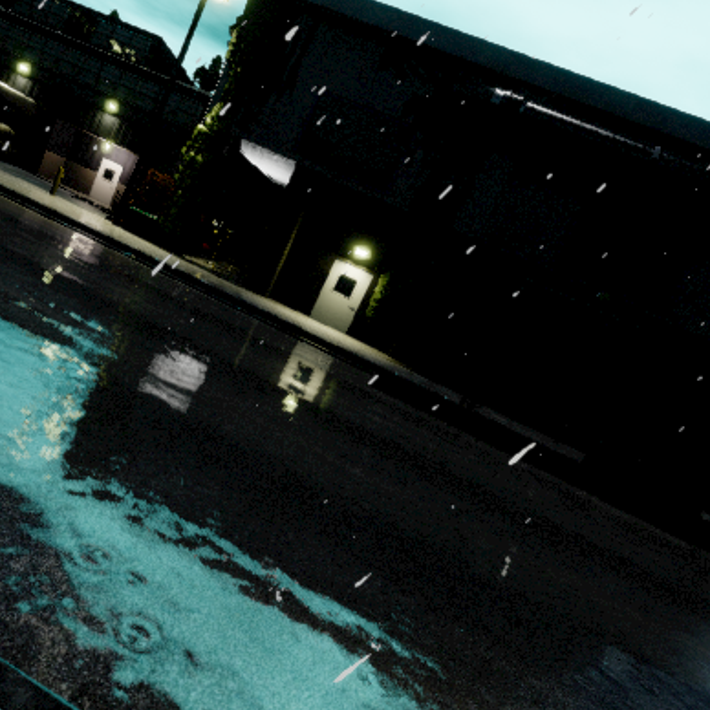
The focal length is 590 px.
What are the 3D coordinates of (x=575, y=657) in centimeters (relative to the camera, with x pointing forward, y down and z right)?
(549, 266, 188)

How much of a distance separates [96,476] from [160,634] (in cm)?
162

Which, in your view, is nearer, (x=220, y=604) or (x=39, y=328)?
(x=220, y=604)

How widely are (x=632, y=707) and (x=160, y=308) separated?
392 inches

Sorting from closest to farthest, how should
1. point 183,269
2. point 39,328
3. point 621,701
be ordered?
point 621,701, point 39,328, point 183,269

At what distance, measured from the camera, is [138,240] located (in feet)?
67.6

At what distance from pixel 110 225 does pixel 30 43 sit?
19117mm

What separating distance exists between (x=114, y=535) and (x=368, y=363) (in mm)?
13609

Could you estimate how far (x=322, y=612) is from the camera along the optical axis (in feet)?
13.5

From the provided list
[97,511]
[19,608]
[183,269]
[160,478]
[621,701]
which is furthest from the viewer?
[183,269]

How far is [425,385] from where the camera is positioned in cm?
1806

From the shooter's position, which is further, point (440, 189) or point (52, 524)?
point (440, 189)

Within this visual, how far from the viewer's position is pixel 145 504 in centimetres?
426

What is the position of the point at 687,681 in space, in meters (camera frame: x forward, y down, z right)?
(6.26, 3.18, 3.16)

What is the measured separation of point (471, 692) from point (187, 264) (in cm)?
1858

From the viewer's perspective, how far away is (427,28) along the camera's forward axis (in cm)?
1983

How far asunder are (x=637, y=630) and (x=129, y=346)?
23.4 ft

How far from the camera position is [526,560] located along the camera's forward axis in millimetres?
7444

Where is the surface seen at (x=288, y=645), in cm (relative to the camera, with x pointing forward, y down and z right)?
(357, 178, -43)

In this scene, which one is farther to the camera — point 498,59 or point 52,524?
point 498,59

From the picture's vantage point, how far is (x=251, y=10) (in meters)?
20.8

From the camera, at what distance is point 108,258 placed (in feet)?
49.3

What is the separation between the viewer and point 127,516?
156 inches
